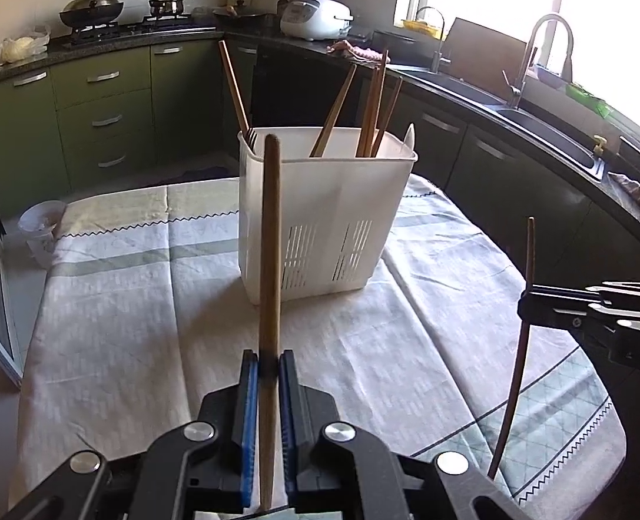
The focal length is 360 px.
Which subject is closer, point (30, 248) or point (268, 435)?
point (268, 435)

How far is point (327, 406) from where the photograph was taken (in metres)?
0.093

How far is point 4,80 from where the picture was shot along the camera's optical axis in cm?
88.7

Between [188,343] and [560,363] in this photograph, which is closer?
[188,343]

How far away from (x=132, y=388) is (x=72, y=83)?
150.8 cm

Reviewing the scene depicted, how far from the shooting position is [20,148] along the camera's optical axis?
3.629 feet

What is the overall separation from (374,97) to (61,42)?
1.869 metres

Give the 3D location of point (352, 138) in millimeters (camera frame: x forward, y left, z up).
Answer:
(319, -32, 111)

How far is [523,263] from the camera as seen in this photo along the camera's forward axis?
3.015ft

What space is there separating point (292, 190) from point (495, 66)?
135.9cm

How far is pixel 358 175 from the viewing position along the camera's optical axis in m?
0.275

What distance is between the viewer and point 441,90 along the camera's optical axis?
0.961 metres

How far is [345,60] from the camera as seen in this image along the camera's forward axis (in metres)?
1.097

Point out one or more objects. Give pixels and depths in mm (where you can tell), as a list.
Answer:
- light wooden chopstick (269, 253): 131 mm
- white slotted utensil holder (322, 218): 295 mm
- table (128, 335): 287 mm
- sink (529, 123)

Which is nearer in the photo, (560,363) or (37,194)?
(560,363)

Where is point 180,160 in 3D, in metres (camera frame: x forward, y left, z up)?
(1.797, 0.736, 0.545)

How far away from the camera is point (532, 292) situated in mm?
186

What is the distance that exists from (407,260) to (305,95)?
3.585 ft
